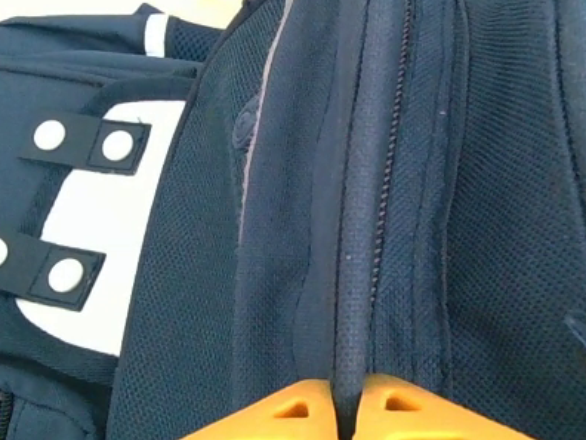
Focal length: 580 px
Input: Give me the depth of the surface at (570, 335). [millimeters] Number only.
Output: 93
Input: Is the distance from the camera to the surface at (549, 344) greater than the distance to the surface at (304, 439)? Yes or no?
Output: Yes
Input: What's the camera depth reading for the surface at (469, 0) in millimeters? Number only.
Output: 126
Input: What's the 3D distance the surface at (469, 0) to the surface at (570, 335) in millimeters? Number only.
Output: 76
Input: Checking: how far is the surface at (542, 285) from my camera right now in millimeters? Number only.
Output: 98
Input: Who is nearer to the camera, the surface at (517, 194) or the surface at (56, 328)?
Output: surface at (517, 194)
